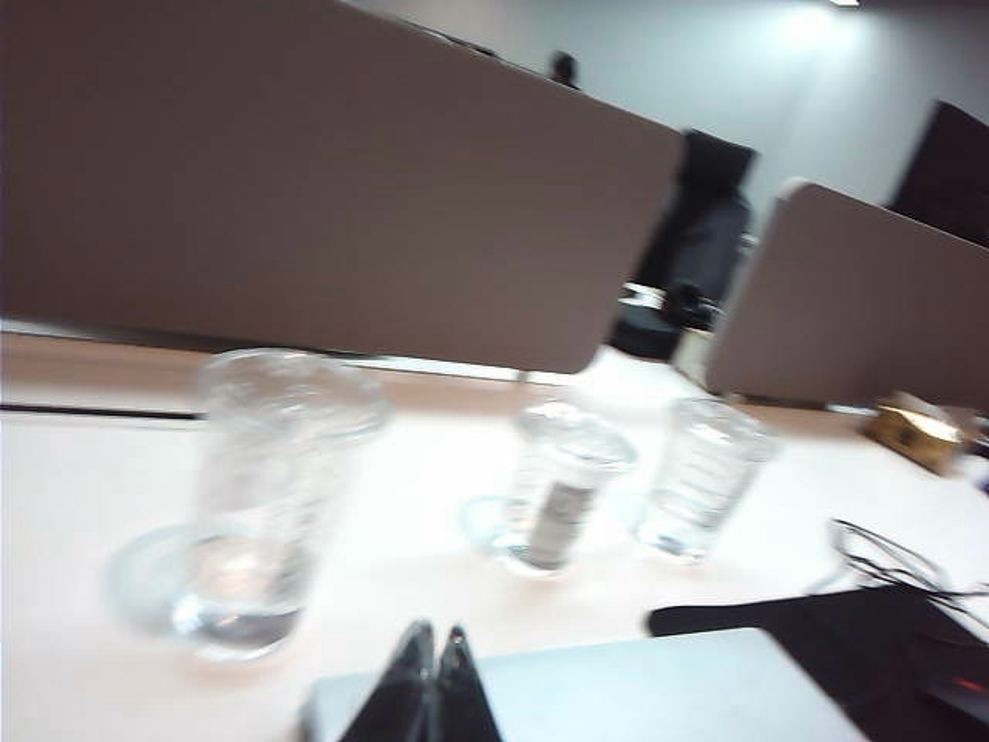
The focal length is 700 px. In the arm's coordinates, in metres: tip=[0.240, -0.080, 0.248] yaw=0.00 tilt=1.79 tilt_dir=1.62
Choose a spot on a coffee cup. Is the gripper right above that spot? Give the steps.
Coffee cup: at (560, 490)
Spot straight below the gripper: below the image
Offset right in the image ≈ 0.083 m
Offset up in the image ≈ 0.368 m
Image right, in the arm's axes = (cos(yaw), sin(yaw)) = (cos(0.00), sin(0.00)) = (1.000, 0.000)
Image up, in the arm's axes = (-sin(yaw), cos(yaw)) = (0.000, 1.000)
Move = offset right × image right + offset up × image up = 0.083 × (1.000, 0.000) + 0.368 × (0.000, 1.000) = (0.083, 0.368) m
Goal = tip + move = (0.240, -0.080) + (0.083, 0.368) = (0.323, 0.288) m
Length of the move = √(0.083² + 0.368²) = 0.377 m
Lined up (within 0.02 m)? 0.377 ≥ 0.02, so no
